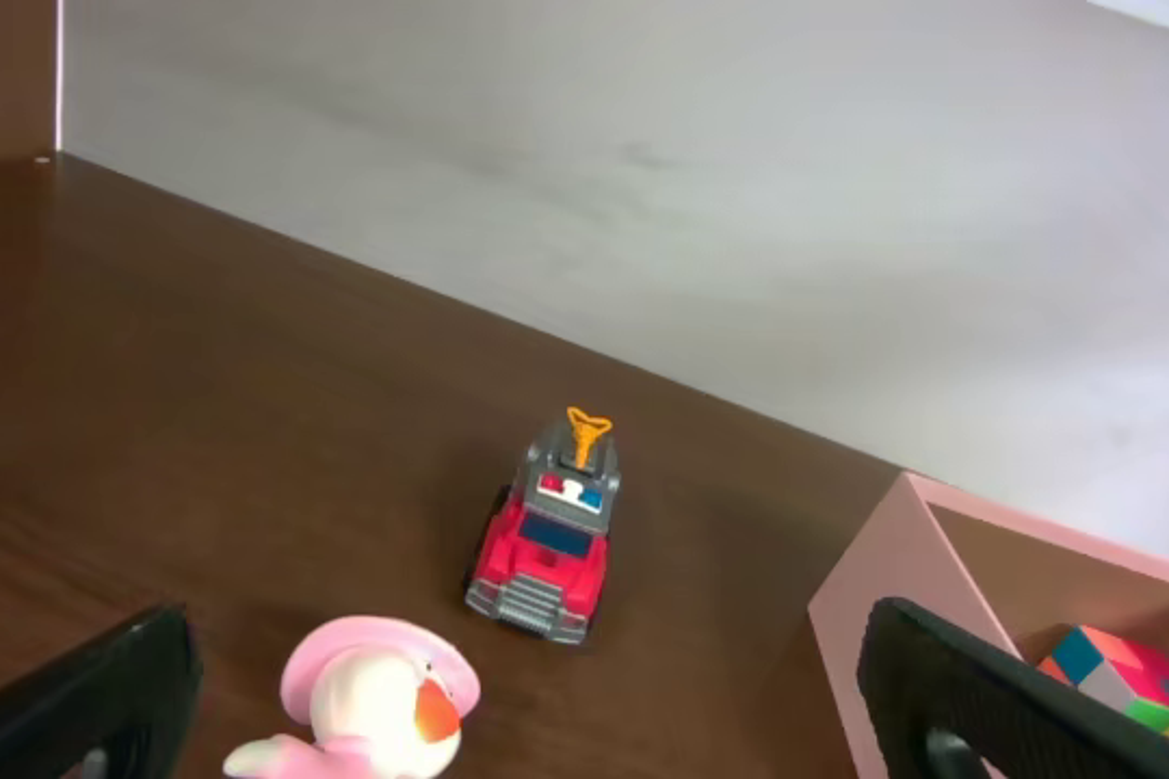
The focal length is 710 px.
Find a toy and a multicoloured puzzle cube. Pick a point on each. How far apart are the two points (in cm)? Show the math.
Toy: pixel (535, 581), depth: about 30.7 cm
Multicoloured puzzle cube: pixel (1122, 671), depth: about 35.7 cm
Difference across the image: about 30.8 cm
Depth difference = 35.7 - 30.7 = 5.0 cm
Total distance = sqrt(difference across the image^2 + depth difference^2) = sqrt(30.8^2 + 5.0^2) = 31.2 cm
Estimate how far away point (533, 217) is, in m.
0.598
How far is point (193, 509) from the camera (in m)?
0.330
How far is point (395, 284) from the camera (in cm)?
62.9
